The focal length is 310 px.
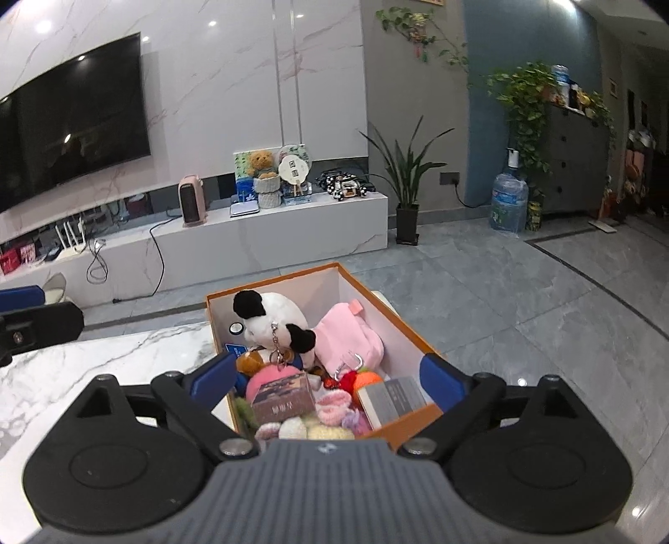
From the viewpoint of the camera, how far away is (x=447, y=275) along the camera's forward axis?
1.46m

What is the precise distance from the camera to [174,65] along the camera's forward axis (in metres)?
1.19

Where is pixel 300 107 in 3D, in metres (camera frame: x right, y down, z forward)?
(-0.155, -0.937, 1.498)

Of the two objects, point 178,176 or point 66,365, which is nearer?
point 66,365

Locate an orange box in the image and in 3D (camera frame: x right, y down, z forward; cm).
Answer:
(412,335), at (9.4, 6.0, 34.1)

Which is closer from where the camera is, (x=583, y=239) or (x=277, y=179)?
(x=277, y=179)

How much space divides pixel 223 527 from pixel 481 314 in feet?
4.31

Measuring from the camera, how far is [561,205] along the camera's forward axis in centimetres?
194.5

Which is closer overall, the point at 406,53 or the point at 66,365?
the point at 66,365

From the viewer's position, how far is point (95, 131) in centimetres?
112.5

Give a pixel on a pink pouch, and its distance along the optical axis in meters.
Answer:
(347, 339), 0.419 meters

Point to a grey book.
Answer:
(393, 400)

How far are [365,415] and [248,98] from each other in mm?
1614

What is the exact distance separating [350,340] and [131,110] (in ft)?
5.08

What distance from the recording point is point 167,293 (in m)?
1.47

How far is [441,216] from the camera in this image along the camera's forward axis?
2071 mm

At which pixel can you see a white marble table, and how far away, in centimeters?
(105,356), 47.5 centimeters

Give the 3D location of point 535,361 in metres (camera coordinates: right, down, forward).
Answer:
(0.732, 0.281, 0.909)

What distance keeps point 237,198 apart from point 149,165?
543 millimetres

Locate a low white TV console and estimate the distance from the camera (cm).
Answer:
(272, 239), 153.7 cm

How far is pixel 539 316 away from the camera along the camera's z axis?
1112mm

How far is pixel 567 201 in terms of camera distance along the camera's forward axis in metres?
1.94

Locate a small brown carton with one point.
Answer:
(284,398)
